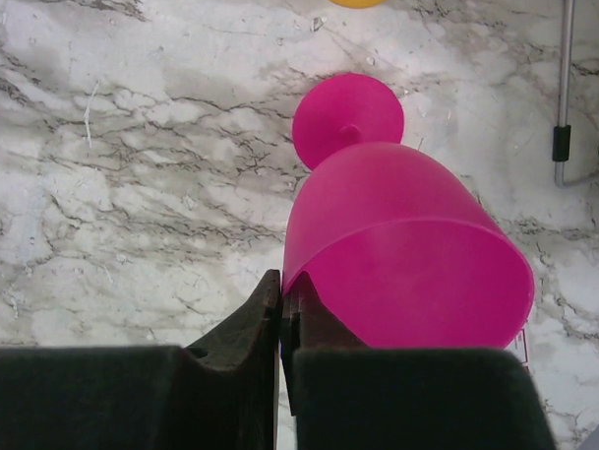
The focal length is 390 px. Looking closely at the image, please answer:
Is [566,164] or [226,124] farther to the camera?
[566,164]

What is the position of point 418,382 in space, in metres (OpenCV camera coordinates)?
(0.010, 0.013, 0.032)

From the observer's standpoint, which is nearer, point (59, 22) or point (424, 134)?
point (59, 22)

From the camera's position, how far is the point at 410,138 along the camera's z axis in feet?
0.904

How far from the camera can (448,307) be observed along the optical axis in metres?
0.159

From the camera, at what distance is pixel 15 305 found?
0.293 meters

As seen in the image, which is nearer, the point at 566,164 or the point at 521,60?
the point at 521,60

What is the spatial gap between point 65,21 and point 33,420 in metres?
0.265

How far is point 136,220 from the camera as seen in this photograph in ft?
0.909

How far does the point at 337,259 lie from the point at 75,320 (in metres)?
0.239

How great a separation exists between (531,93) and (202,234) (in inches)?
10.17

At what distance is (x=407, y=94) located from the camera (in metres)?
0.264

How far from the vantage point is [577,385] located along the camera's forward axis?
1.295ft

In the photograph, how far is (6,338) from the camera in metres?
0.303

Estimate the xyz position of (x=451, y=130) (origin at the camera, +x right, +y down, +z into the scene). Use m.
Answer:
(0.110, -0.068, 0.277)

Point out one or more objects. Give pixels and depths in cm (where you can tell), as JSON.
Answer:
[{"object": "metal rod", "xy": [566, 80], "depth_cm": 26.8}, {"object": "pink wine glass", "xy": [410, 257]}]

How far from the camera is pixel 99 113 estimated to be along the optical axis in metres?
0.248

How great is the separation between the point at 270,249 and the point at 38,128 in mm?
173
